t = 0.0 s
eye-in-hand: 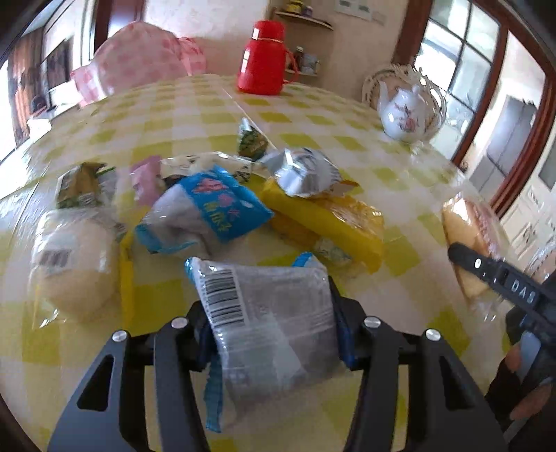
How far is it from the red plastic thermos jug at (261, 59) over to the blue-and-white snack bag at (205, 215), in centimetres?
54.0 cm.
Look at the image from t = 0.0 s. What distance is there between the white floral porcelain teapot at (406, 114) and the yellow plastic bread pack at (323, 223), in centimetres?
48.4 cm.
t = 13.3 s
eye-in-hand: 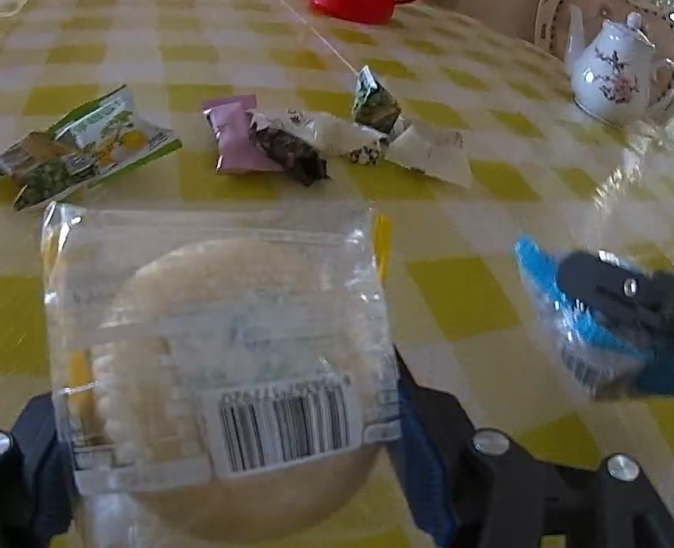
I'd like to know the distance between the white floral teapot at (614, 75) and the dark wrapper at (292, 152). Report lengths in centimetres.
53.6 cm.
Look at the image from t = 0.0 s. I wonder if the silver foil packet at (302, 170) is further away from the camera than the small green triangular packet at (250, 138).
Nope.
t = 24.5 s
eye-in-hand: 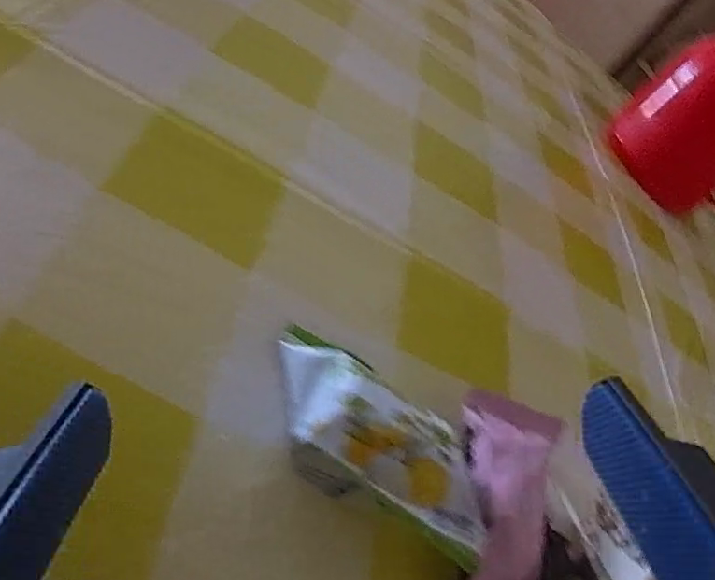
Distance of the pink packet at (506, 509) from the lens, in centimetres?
15.7 cm.
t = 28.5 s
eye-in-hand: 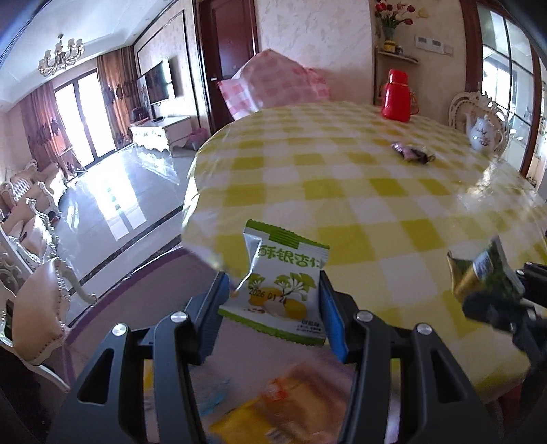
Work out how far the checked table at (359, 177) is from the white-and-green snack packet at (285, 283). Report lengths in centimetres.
28.3 cm.
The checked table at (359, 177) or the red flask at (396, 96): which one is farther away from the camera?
The red flask.
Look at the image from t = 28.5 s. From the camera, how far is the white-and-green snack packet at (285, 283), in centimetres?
10.5 cm.
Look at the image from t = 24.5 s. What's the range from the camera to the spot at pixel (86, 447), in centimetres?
9.8 cm.
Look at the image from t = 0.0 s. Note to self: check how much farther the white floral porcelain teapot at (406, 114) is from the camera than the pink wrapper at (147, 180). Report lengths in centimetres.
24.5 cm.
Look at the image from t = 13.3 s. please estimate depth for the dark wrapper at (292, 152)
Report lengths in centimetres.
27.7 cm.
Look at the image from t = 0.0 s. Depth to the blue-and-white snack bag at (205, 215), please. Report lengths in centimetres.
12.6 cm.
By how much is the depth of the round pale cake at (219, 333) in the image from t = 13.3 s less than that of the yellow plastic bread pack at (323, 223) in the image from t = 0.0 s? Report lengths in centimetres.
6.1 cm.
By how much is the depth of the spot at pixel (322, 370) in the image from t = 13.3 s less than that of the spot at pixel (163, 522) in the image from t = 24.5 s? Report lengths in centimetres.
3.3 cm.
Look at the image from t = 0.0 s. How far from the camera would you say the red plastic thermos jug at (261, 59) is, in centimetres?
43.9 cm.
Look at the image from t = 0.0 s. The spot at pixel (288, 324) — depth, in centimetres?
8.3 cm.
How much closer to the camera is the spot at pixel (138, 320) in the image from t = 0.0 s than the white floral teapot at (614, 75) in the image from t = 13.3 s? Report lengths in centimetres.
44.0 cm.
